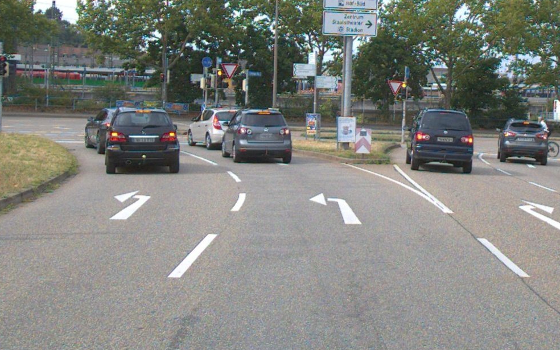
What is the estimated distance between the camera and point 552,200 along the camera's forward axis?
58.5 ft

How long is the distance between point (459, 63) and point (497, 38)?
24.1 ft

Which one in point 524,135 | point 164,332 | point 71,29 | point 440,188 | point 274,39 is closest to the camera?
point 164,332

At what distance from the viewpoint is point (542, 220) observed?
14.0 metres

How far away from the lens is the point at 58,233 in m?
11.4

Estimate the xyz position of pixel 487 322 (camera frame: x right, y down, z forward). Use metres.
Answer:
(1.56, 1.06, 6.89)

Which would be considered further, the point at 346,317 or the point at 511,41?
the point at 511,41

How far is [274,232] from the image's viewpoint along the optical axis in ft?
39.3

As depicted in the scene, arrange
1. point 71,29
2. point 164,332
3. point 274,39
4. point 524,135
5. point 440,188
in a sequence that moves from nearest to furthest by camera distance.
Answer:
point 164,332
point 440,188
point 524,135
point 71,29
point 274,39

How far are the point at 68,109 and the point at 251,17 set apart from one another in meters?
16.0

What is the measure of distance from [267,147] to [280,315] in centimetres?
2012

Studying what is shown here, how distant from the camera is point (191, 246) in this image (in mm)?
10500

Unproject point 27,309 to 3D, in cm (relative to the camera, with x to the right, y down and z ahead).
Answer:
(-188, 95, 710)

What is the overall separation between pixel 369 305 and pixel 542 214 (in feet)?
26.8

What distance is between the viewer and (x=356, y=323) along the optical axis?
6.90 m

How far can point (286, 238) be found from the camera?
11.2 m

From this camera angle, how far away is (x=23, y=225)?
12.3 metres

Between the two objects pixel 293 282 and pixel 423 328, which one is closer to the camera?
pixel 423 328

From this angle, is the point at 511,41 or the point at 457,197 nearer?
the point at 457,197

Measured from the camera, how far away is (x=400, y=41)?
2813 inches

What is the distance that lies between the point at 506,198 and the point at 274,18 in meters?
54.2

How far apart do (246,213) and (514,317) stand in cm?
746

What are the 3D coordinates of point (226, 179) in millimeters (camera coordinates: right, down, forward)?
(-1178, 96, 20607)
